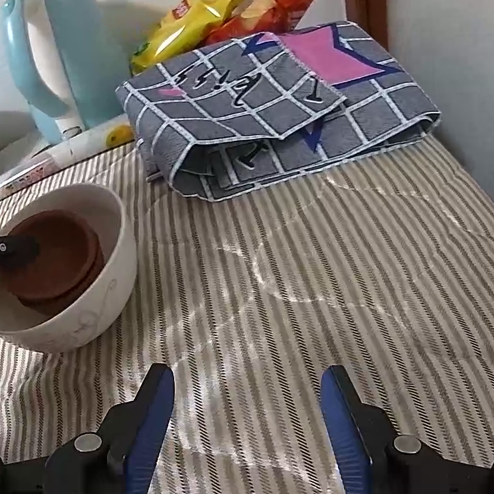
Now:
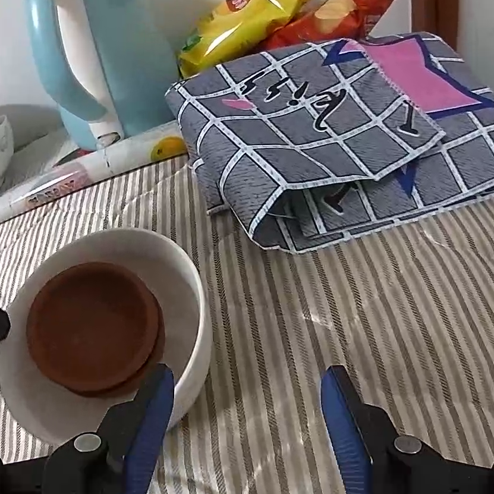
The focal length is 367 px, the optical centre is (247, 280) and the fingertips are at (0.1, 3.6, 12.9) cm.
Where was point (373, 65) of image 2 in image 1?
[285, 50]
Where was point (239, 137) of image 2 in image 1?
[166, 113]
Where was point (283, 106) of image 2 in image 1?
[208, 91]
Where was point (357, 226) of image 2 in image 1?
[266, 178]
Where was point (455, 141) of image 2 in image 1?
[358, 104]
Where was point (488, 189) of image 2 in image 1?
[388, 139]
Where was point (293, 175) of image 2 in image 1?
[203, 135]
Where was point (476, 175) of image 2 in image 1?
[376, 128]
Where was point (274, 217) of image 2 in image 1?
[197, 175]
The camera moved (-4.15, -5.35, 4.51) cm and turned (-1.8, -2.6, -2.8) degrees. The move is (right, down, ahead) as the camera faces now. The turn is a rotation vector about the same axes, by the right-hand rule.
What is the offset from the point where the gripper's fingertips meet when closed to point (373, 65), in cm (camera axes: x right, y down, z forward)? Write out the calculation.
Same point in image 1: (285, 50)
Lens distortion: too large to triangulate
Estimated depth ≈ 24.9 cm
Right of the camera ≈ 10.3 cm
Down from the camera ≈ -17.6 cm
From the fingertips = (right, down, depth) - fingertips = (10.3, -17.6, 24.9) - (0.1, 3.6, 12.9) = (10.2, -21.2, 12.0) cm
Between the fingers? no
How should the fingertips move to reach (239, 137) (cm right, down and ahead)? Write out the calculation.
Same point in image 1: (166, 113)
Lens distortion: too large to triangulate
Estimated depth ≈ 22.2 cm
Right of the camera ≈ -0.5 cm
Down from the camera ≈ -9.2 cm
From the fingertips = (right, down, depth) - fingertips = (-0.5, -9.2, 22.2) - (0.1, 3.6, 12.9) = (-0.6, -12.8, 9.3) cm
Between the fingers? no
